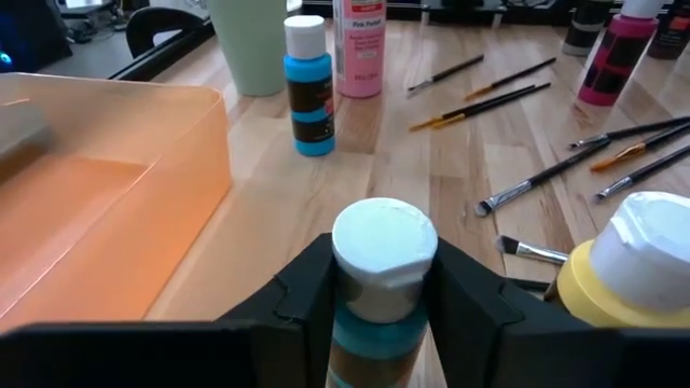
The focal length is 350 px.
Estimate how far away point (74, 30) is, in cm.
301.5
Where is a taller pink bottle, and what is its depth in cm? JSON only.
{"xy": [350, 86], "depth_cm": 35.1}
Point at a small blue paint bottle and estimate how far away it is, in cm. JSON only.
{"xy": [307, 63], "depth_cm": 23.9}
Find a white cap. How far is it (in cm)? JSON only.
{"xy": [640, 248], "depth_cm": 8.7}
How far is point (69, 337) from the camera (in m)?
0.035
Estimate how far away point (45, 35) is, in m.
2.613
